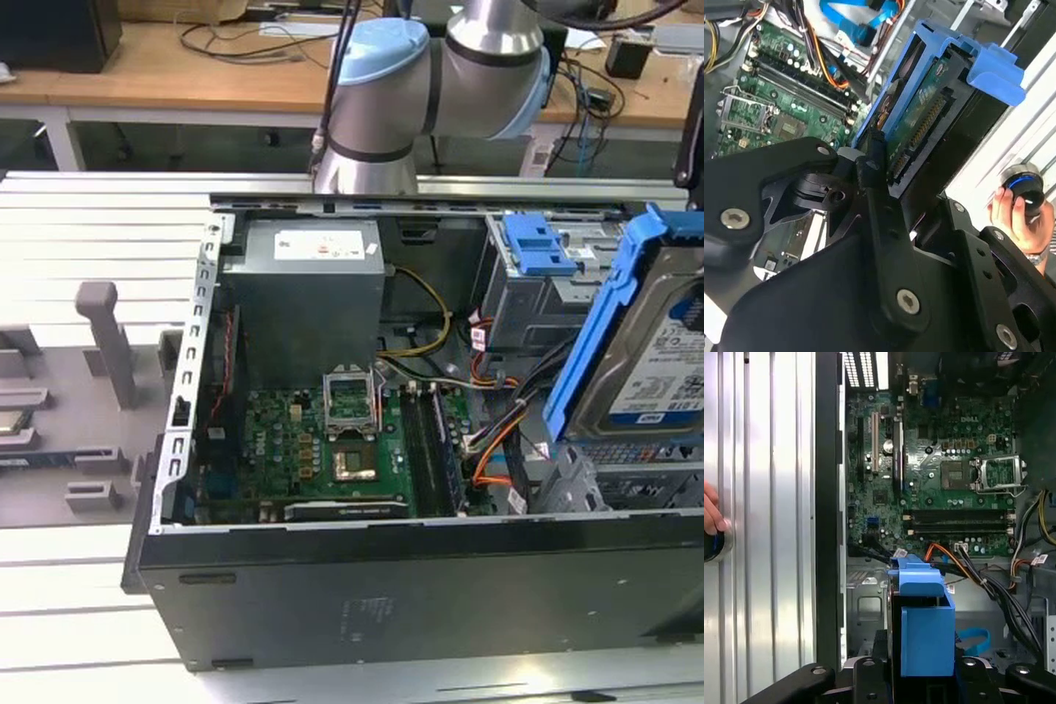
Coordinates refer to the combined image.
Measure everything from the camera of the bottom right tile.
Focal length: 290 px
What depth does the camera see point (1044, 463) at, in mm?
Approximately 345 mm
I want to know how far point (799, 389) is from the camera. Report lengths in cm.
Approximately 45.7 cm
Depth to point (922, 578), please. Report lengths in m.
Approximately 0.120 m
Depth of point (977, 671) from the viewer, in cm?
Approximately 10.5 cm
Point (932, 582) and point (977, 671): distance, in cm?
Approximately 3.7 cm
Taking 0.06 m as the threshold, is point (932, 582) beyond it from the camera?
Yes
